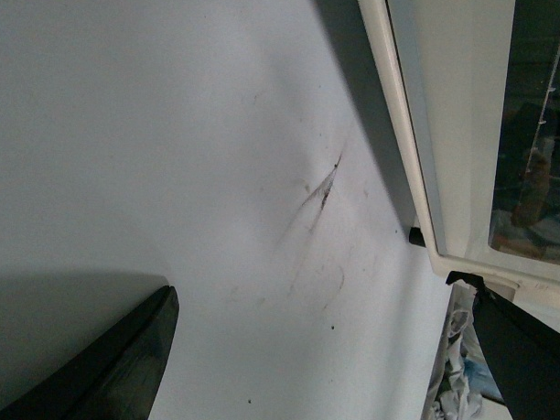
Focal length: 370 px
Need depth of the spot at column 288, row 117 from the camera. 13 cm
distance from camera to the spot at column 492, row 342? 9 cm
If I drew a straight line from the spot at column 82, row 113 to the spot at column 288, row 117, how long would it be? 8 cm
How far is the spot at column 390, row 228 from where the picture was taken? 28 cm
